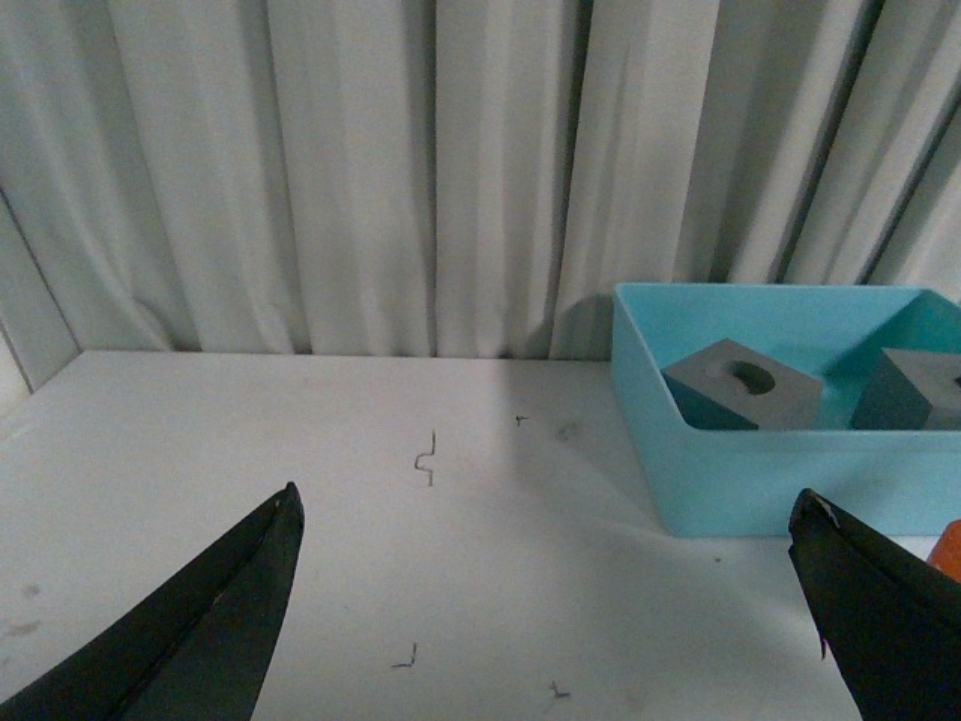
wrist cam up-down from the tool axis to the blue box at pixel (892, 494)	Down 211 mm.
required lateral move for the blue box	Right.
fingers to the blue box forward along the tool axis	234 mm.
